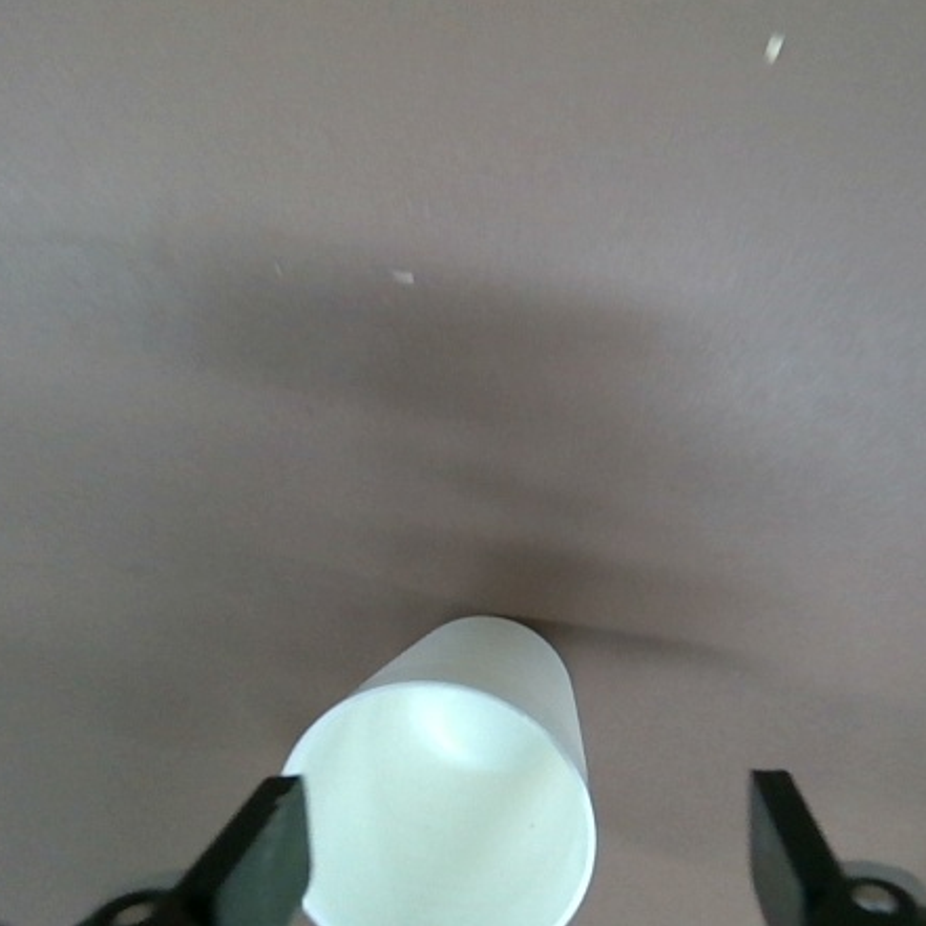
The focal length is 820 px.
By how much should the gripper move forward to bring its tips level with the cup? approximately 3.8 inches
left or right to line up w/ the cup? left
